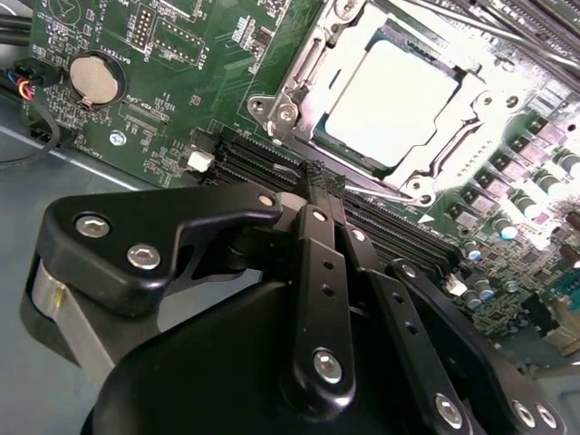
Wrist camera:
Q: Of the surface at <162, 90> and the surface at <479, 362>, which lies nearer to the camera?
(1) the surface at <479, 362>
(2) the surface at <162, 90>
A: 1
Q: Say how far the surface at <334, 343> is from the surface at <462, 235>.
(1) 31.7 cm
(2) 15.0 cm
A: 2
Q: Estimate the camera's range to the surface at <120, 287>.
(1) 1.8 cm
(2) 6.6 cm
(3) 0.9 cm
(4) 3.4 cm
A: 2
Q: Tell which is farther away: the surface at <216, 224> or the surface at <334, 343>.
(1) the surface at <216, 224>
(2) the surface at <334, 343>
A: 1
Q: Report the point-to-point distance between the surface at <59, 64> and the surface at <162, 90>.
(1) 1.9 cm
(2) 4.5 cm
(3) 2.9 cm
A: 2
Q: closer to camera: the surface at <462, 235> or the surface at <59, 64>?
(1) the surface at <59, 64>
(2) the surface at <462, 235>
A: 1
